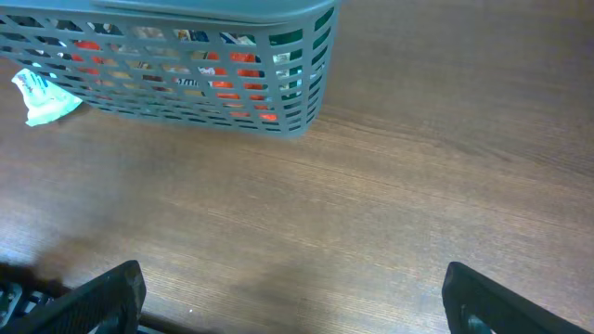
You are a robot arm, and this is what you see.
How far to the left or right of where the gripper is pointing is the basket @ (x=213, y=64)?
left by 7.0 cm
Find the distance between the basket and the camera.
25.8 cm
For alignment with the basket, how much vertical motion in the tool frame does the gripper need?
up by 4.3 cm
